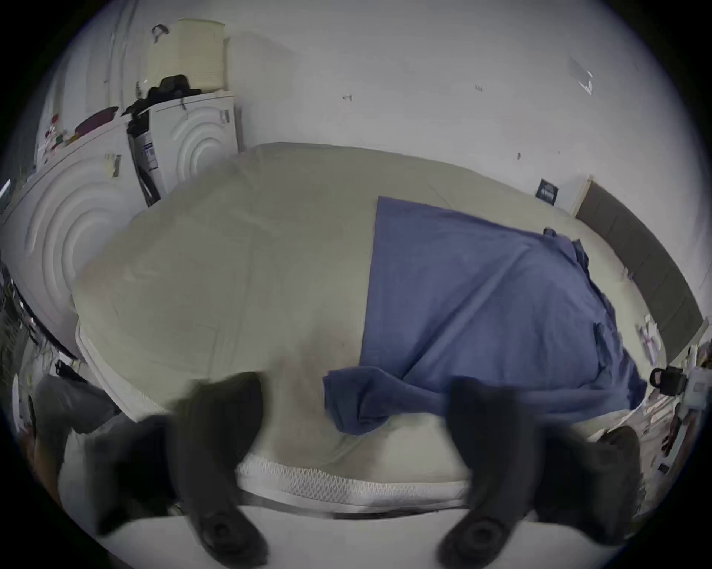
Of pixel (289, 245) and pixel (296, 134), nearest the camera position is pixel (289, 245).
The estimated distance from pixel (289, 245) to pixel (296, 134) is 1.033 m.
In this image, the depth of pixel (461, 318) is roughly 0.230 m.
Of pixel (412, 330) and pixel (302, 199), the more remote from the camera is pixel (302, 199).
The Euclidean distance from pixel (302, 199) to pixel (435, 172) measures 0.585 m.
